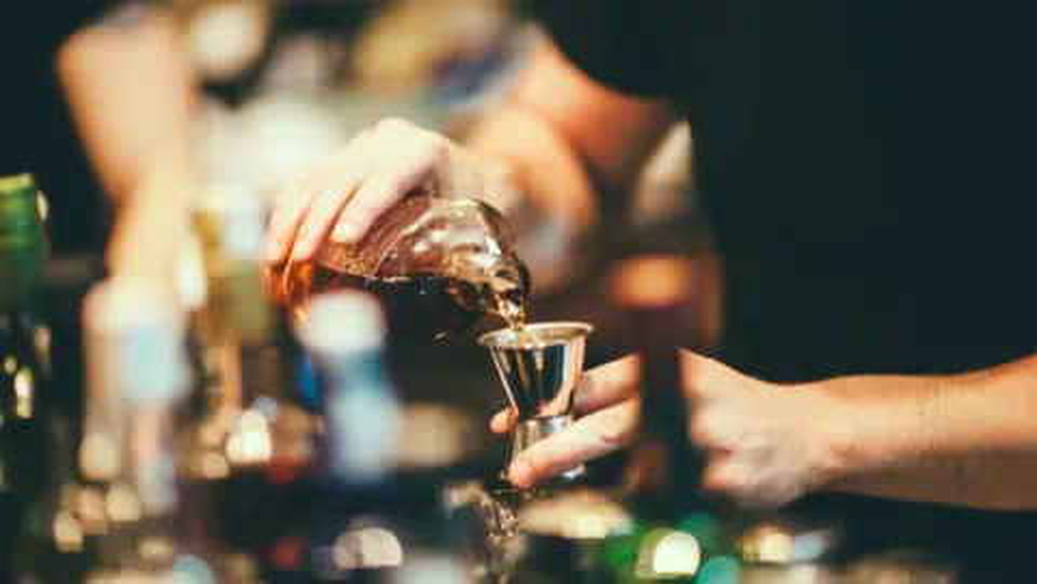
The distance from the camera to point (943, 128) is 108.7cm.
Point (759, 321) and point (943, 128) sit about 16.5cm from each other.
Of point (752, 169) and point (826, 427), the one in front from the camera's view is point (826, 427).
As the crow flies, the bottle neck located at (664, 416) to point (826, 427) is 10.6cm.
